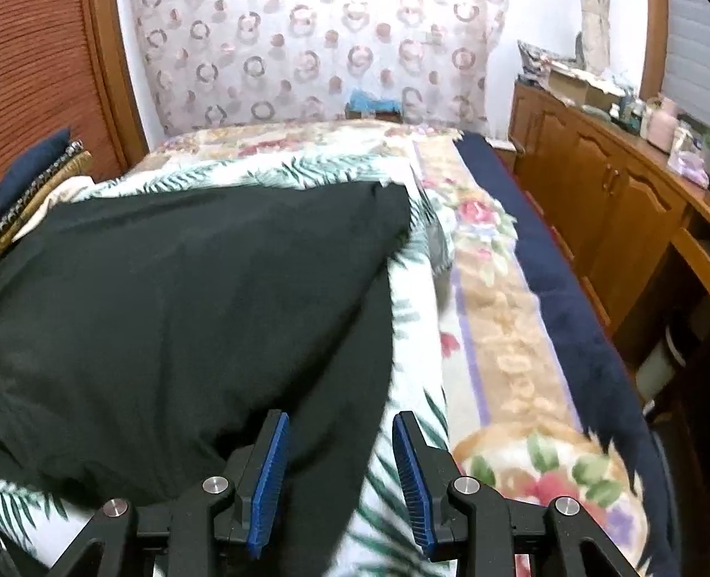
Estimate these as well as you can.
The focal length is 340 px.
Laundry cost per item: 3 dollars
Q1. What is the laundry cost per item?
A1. The laundry cost is 3 dollars per item.

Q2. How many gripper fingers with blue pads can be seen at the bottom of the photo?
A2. There are two gripper fingers with blue pads.

Q3. Taking the spot at pixel (206, 500) as the reference, how far behind it is the spot at pixel (513, 162) in depth? Use mm.
A3. 1873

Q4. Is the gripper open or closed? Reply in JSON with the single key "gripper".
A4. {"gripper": "open"}

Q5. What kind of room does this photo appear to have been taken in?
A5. It appears to have been taken in a bedroom.

